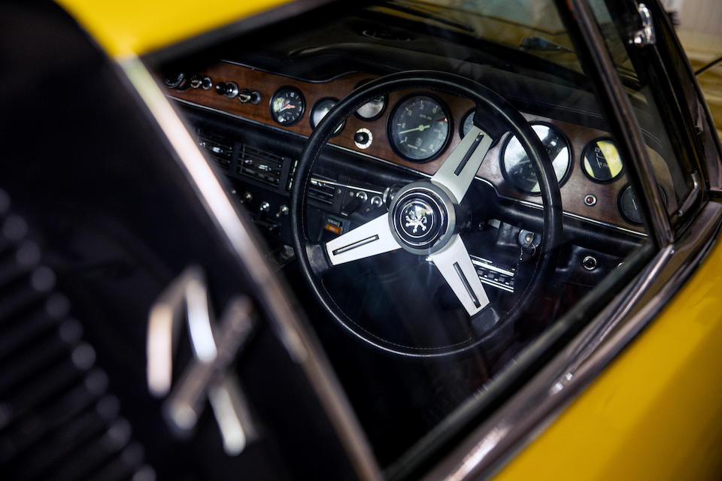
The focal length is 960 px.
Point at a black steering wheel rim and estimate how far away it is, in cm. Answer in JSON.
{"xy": [491, 125], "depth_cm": 132.7}
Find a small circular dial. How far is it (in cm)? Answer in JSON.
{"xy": [523, 164], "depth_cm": 139.5}
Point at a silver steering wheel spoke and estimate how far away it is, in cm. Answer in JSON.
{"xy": [461, 275], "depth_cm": 131.8}
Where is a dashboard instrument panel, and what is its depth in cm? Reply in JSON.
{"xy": [438, 136], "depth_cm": 147.7}
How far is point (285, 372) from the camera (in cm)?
78.4
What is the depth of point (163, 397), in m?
0.771
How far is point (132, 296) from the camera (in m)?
0.774
